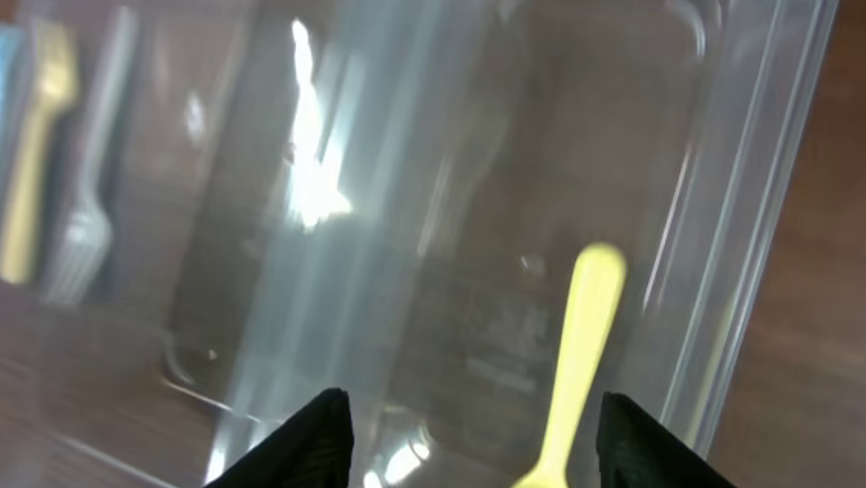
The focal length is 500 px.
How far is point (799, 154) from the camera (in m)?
0.23
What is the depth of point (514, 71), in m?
0.25
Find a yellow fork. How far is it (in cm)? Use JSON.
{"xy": [54, 86], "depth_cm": 30.6}
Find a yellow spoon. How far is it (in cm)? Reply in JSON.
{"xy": [581, 341], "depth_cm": 22.7}
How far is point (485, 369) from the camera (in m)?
0.25
